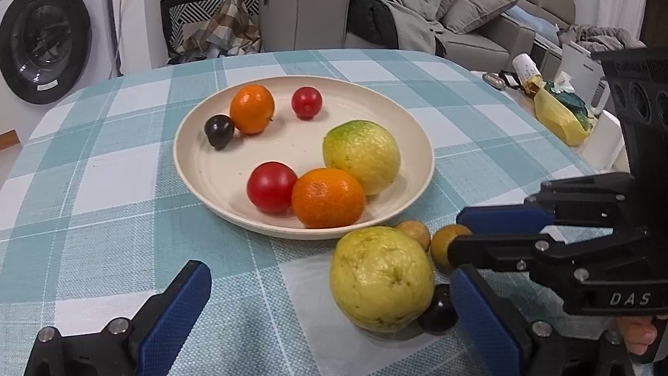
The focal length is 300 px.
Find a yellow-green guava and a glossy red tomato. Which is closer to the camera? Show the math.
Yellow-green guava: pixel (381, 277), depth ≈ 11.4 cm
Glossy red tomato: pixel (271, 187), depth ≈ 16.8 cm
Comparison: 11.4 < 16.8
Closer: yellow-green guava
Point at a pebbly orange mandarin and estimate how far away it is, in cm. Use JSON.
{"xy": [329, 196], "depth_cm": 15.4}
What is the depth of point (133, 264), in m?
0.15
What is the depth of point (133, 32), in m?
0.82
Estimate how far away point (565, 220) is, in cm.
13.7
